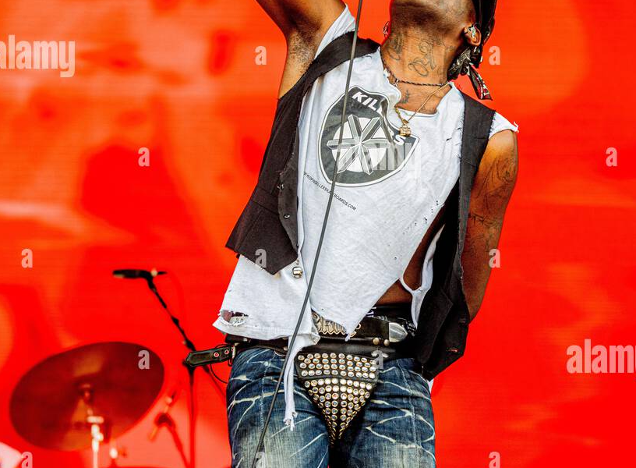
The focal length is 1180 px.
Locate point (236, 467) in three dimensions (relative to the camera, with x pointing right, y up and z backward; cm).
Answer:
(-15, -44, -226)

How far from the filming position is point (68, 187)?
3995 millimetres

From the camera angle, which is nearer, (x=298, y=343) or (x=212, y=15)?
(x=298, y=343)

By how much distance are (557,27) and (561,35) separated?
0.10 feet

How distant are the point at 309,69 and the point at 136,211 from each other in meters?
1.74

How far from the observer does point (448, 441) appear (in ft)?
13.3

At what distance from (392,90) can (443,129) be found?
0.44ft

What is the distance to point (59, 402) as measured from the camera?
12.9 ft

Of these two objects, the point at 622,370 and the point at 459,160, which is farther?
the point at 622,370

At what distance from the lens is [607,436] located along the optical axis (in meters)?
4.03

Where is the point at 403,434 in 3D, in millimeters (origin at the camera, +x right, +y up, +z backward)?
(167, -390, -2310)

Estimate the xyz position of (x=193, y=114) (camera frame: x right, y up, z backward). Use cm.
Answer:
(-42, 41, -402)

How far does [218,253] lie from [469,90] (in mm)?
1030

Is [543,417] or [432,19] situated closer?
[432,19]

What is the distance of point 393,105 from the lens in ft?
7.88

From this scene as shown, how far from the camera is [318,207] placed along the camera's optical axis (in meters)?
2.34

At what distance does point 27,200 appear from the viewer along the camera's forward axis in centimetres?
399

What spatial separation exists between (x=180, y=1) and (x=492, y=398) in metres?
1.72

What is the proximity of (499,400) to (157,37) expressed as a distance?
1699 millimetres

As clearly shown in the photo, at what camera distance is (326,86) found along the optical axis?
2.41 meters

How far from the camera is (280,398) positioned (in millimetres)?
2257
